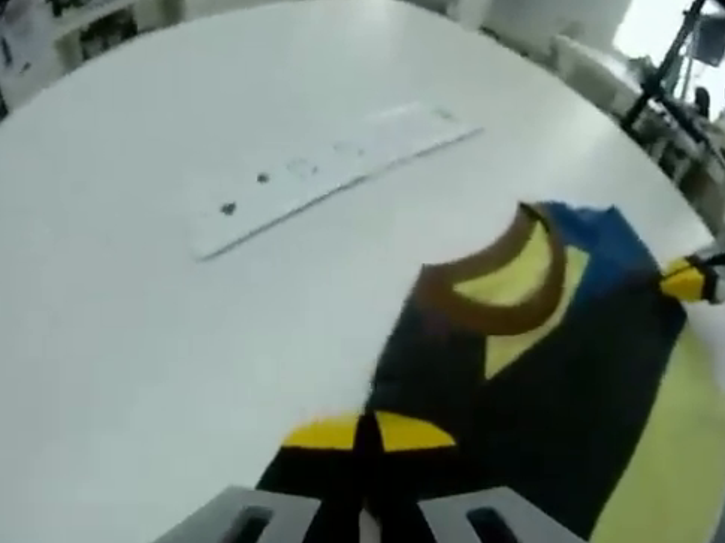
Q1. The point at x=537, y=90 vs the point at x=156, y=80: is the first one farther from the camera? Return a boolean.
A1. True

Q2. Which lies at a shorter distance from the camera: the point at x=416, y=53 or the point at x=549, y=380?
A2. The point at x=549, y=380.

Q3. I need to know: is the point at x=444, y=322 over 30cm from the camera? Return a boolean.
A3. False

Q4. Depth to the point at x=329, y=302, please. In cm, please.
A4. Roughly 17.0cm.

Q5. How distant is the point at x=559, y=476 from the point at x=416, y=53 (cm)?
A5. Roughly 52.0cm.

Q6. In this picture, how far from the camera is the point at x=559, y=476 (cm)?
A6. Roughly 11.8cm.

